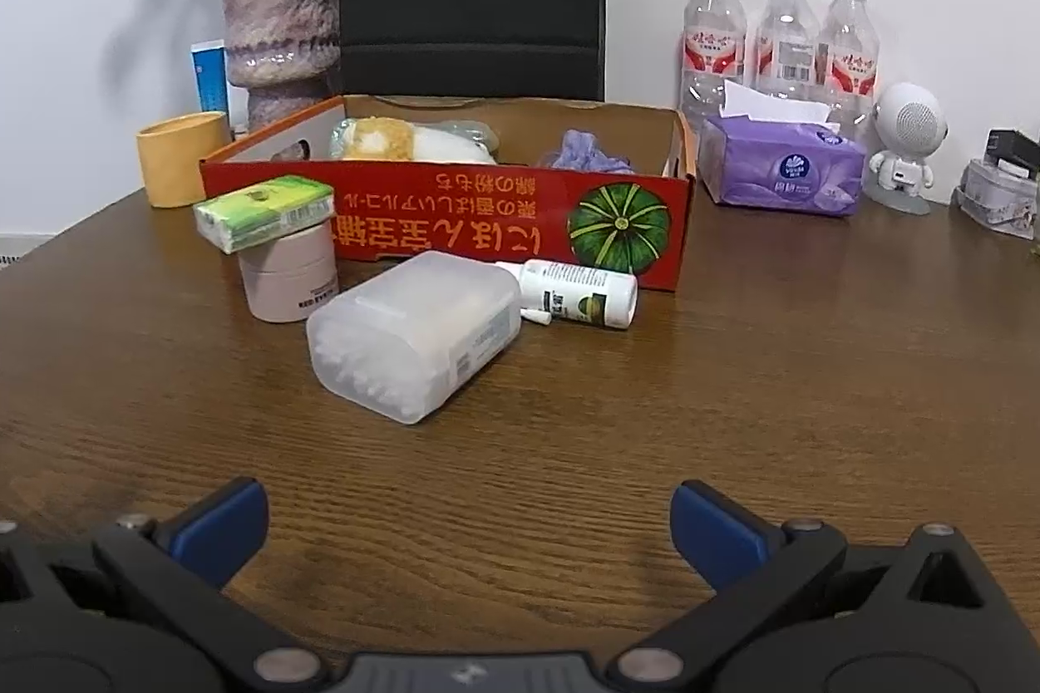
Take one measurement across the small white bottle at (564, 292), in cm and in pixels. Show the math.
Real span ≈ 3.0 cm
Edges: (562, 320), (568, 264)
Apparent span = √((568 − 562)² + (320 − 264)²) = 56 px
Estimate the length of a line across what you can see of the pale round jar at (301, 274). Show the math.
Real span ≈ 5.5 cm
Edges: (245, 295), (335, 263)
Apparent span = √((335 − 245)² + (295 − 263)²) = 96 px
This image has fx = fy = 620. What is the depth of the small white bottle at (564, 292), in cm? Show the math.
Distance from the camera = focal length × real span / apparent span = 620 × 3.0 / 56 = 33.2 cm
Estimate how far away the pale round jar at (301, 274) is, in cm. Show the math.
Distance from the camera = focal length × real span / apparent span = 620 × 5.5 / 96 = 35.5 cm
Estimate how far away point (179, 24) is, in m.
0.712
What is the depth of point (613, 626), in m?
0.173
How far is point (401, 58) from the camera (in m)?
0.551
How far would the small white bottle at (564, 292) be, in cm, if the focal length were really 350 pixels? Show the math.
Distance from the camera = focal length × real span / apparent span = 350 × 3.0 / 56 = 18.8 cm
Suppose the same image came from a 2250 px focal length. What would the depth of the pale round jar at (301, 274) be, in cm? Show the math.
Distance from the camera = focal length × real span / apparent span = 2250 × 5.5 / 96 = 128.9 cm
